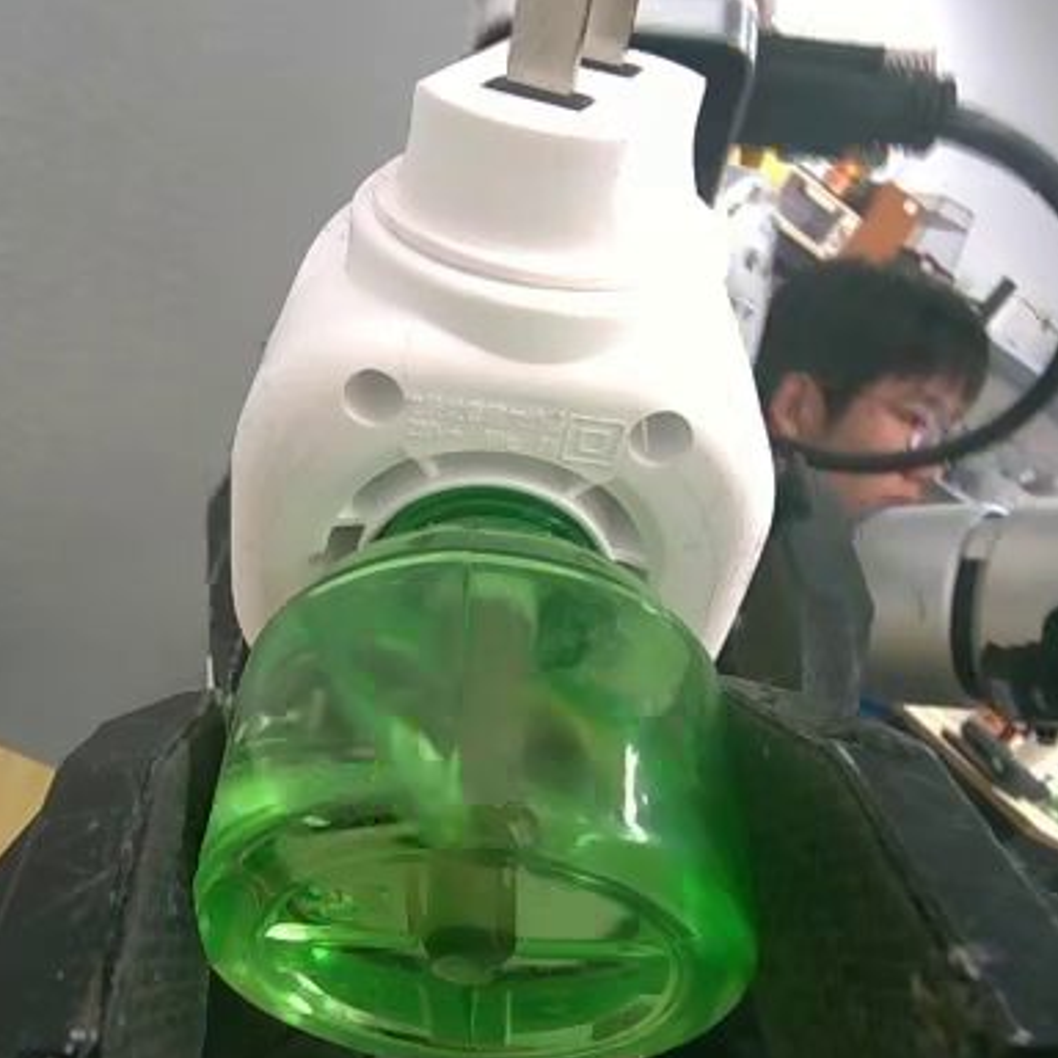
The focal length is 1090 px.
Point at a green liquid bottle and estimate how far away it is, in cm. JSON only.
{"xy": [469, 869], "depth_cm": 7.7}
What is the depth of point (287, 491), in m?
0.10
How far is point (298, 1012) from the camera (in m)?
0.09
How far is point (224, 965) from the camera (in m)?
0.09
